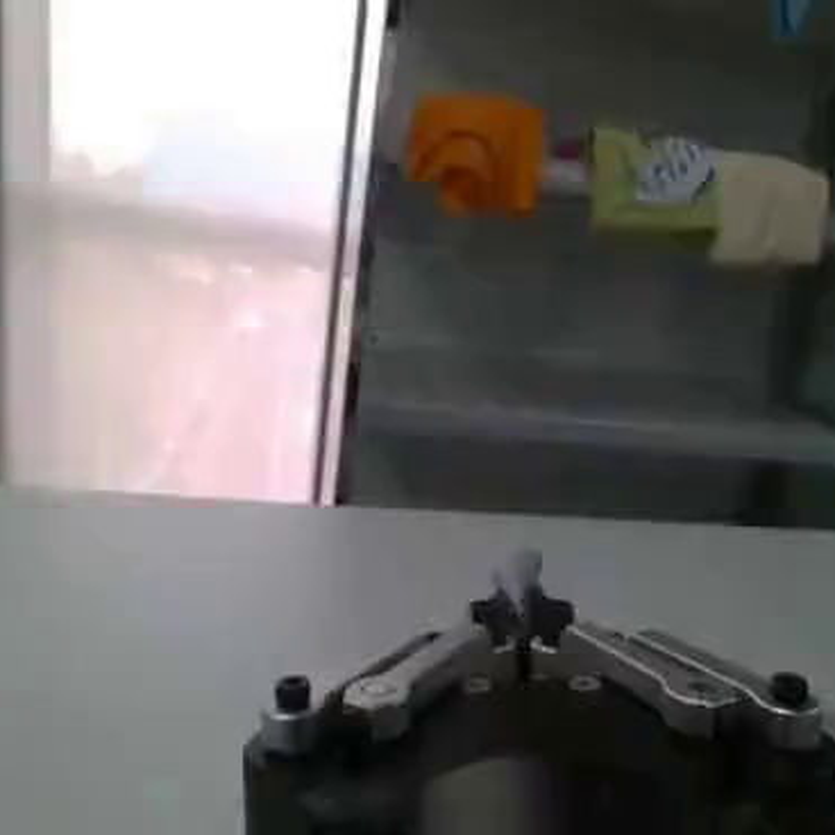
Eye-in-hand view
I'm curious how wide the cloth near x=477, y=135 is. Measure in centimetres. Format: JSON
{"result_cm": 18.2}
